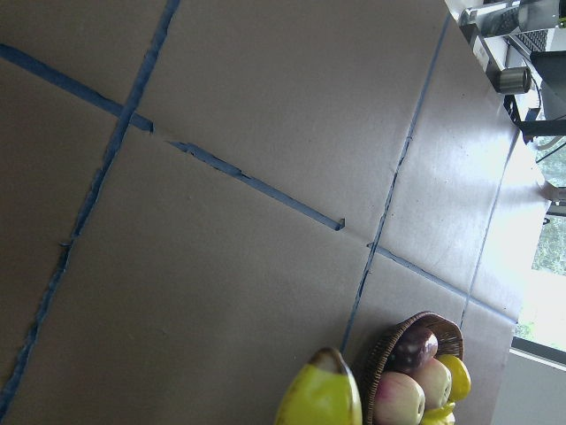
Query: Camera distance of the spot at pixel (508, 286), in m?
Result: 1.048 meters.
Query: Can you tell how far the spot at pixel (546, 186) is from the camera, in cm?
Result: 115.3 centimeters.
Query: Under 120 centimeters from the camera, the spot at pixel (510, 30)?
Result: Yes.
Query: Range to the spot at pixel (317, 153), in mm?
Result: 488 millimeters.
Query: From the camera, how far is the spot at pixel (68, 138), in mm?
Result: 301 millimeters.
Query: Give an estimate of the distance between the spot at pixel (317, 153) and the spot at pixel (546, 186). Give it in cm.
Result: 96.5 centimeters.
